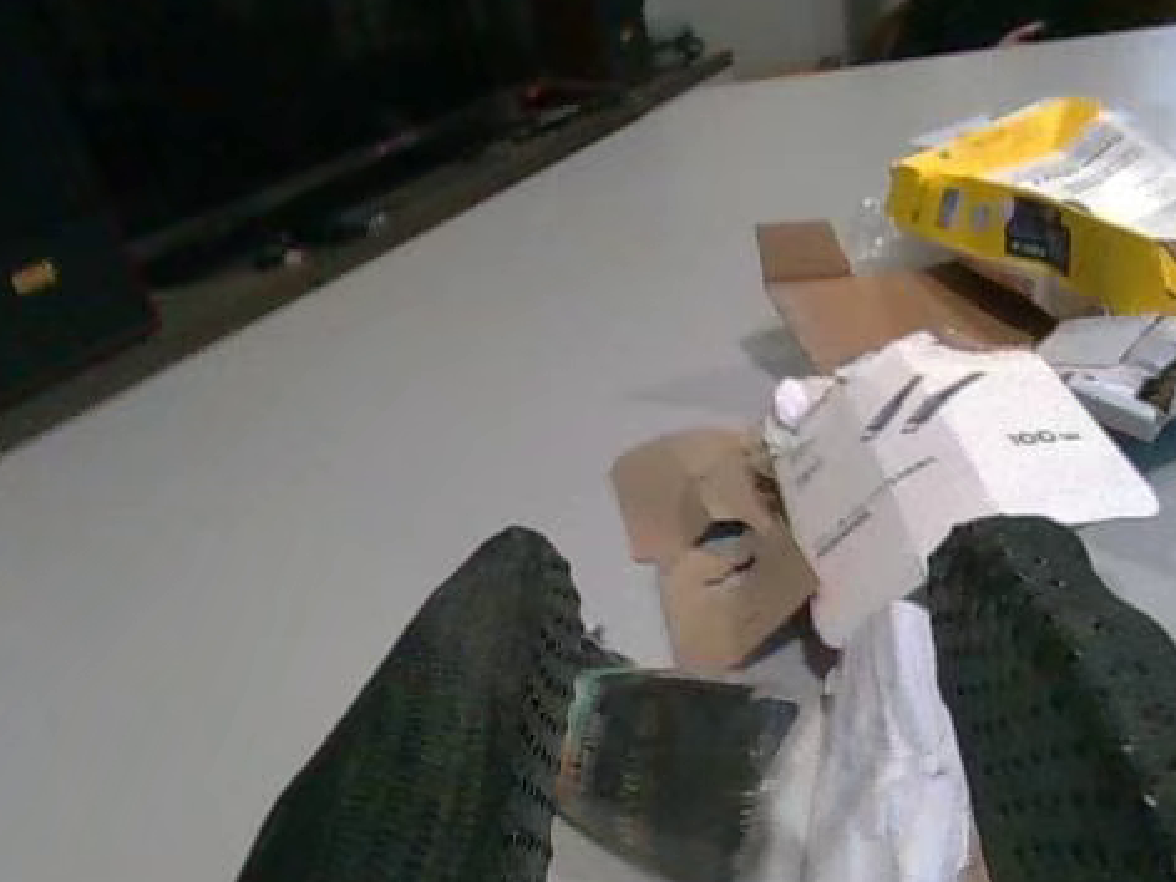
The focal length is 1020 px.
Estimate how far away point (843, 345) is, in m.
0.441
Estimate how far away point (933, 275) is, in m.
0.491
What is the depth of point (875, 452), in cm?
31.4
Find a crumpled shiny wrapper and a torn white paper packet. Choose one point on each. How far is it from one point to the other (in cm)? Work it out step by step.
Crumpled shiny wrapper: pixel (666, 771), depth ≈ 23.4 cm
Torn white paper packet: pixel (885, 806), depth ≈ 22.5 cm
Difference in the image plane ≈ 4.9 cm
Depth difference = 23.4 - 22.5 = 0.9 cm
Total distance = √(difference in the image plane² + depth difference²) = √(4.9² + 0.9²) = 5.0 cm
